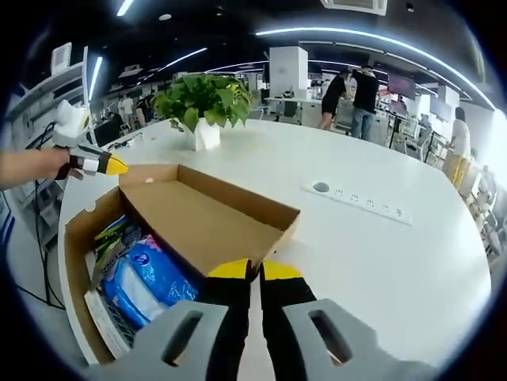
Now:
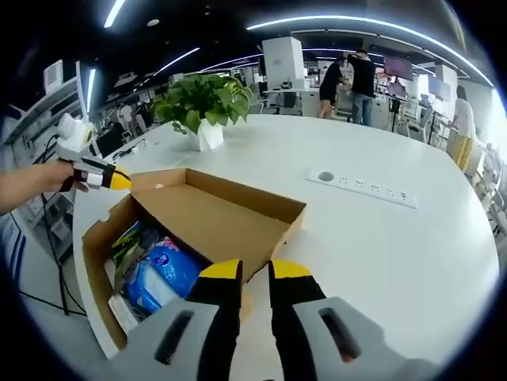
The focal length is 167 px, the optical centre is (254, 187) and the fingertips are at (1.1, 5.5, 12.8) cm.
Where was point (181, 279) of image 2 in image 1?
[160, 282]
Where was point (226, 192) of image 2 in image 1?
[218, 192]
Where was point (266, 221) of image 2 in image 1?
[257, 226]
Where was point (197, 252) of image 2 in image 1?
[179, 254]
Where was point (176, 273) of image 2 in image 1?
[155, 275]
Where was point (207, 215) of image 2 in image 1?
[194, 216]
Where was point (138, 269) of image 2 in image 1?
[116, 266]
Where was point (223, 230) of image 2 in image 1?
[210, 233]
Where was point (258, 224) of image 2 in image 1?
[249, 228]
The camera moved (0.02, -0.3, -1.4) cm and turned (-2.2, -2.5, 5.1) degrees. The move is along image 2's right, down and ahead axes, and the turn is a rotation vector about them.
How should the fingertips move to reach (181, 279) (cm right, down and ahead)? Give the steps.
Same point in image 1: (160, 282)
Lens distortion: too large to triangulate
Estimated depth ~ 15.0 cm
Right of the camera ~ -7.9 cm
Down from the camera ~ 10.1 cm
From the fingertips = (right, down, depth) - fingertips = (-7.9, 10.1, 15.0) - (1.1, 5.5, 12.8) = (-9.0, 4.6, 2.2) cm
Between the fingers? no
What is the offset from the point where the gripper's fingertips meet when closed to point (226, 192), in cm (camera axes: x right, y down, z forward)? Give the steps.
Same point in image 1: (218, 192)
Lens distortion: small
With the camera's turn undone = (218, 192) rotated by (2.2, 2.5, -5.1) degrees = (226, 188)
Parallax in y = 188 - 192 = -4 px, too small to triangulate
Estimated depth ~ 33.1 cm
Right of the camera = (x - centre x) * depth / focal length = (226 - 254) * 33.1 / 167 = -5.5 cm
Down from the camera = (y - centre y) * depth / focal length = (192 - 187) * 33.1 / 167 = 1.0 cm
From the fingertips = (right, down, depth) - fingertips = (-5.5, 1.0, 33.1) - (1.1, 5.5, 12.8) = (-6.6, -4.5, 20.3) cm
Between the fingers? no
